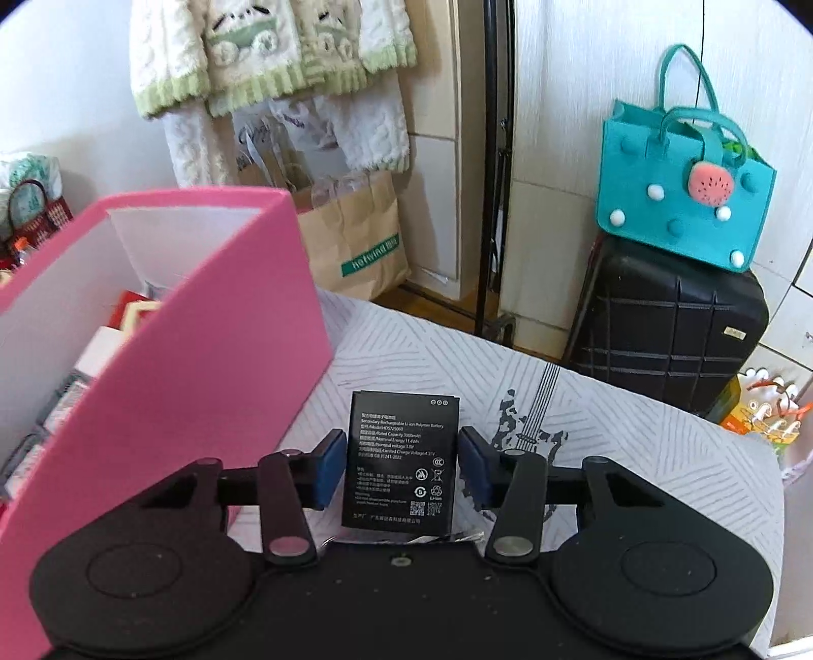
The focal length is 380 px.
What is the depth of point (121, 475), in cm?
10.2
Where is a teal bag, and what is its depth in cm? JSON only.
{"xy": [681, 187], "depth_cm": 40.8}
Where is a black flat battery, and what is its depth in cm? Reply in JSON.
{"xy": [401, 460], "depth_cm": 13.3}
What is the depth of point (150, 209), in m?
0.198
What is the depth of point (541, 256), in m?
0.834
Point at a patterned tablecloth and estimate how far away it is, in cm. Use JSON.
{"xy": [635, 446], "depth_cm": 17.4}
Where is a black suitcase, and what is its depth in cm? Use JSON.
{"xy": [665, 325], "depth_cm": 52.3}
